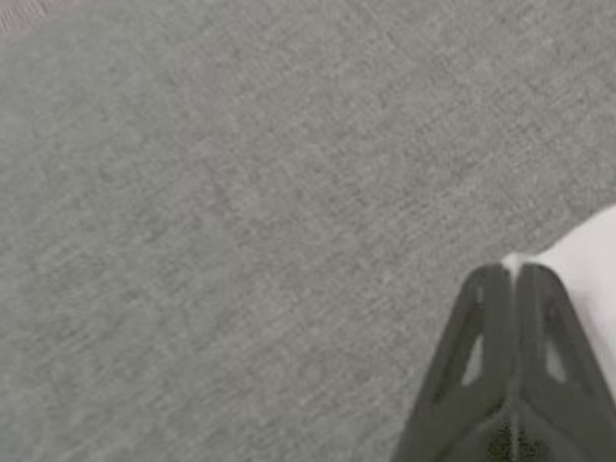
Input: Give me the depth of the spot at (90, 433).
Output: 0.116 meters.
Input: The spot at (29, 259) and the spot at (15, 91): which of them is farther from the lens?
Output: The spot at (15, 91).
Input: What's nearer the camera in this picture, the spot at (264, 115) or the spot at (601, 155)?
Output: The spot at (601, 155).
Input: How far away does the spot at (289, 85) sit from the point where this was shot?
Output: 0.130 meters.
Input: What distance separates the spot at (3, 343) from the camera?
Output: 0.127 meters.
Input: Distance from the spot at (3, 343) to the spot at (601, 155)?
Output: 0.095 meters.
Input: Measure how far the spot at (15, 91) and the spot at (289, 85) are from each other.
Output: 0.056 meters.
